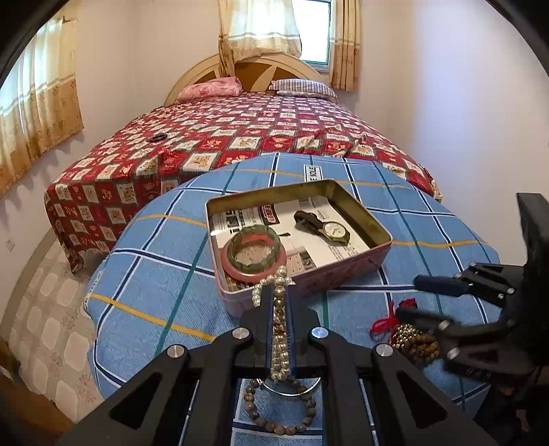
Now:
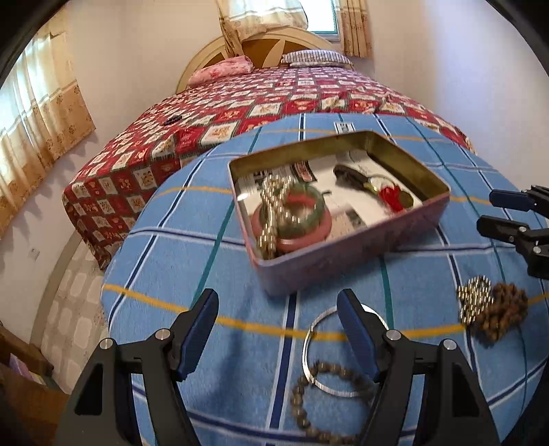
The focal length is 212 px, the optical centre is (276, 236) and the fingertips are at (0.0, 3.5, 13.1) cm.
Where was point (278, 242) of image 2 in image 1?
[241, 275]
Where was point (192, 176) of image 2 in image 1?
[173, 205]
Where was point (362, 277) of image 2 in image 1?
[306, 307]
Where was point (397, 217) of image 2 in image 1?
[341, 262]
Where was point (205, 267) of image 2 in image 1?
[181, 289]
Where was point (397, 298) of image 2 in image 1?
[334, 326]
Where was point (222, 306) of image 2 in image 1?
[194, 322]
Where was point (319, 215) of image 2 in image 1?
[276, 255]
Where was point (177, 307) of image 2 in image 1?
[158, 320]
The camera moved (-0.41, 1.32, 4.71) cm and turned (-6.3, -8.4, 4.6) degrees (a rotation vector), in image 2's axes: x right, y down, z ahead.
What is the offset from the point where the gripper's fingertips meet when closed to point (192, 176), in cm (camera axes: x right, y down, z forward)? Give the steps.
In image 1: (173, 205)
Lens distortion: too large to triangulate
Estimated depth ≈ 28.2 cm
Right of the camera ≈ -12.3 cm
Down from the camera ≈ -8.8 cm
From the fingertips = (right, down, depth) - fingertips = (-12.3, -8.8, 28.2) - (0.0, 3.5, 13.1) = (-12.3, -12.3, 15.1) cm
If I closed now, would that point be between the fingertips? no
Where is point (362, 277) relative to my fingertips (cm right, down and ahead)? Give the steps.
In image 1: (306, 307)
Lens distortion: too large to triangulate
Estimated depth ≈ 16.3 cm
Right of the camera ≈ 7.1 cm
Down from the camera ≈ 3.4 cm
From the fingertips = (right, down, depth) - fingertips = (7.1, 3.4, 16.3) - (0.0, 3.5, 13.1) = (7.1, -0.1, 3.2) cm
If I closed now, would that point be between the fingertips? no
